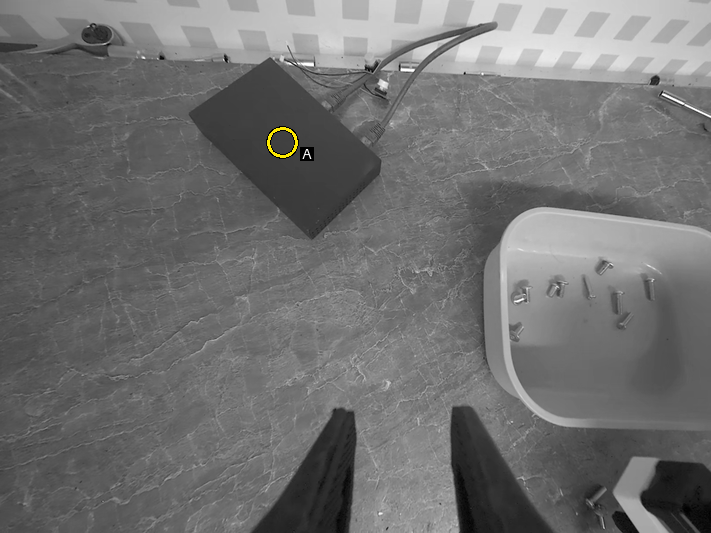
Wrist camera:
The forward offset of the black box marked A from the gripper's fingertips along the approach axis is 23.9 centimetres.
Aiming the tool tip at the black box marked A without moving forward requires 11.0 centimetres left and 5.2 centimetres up.
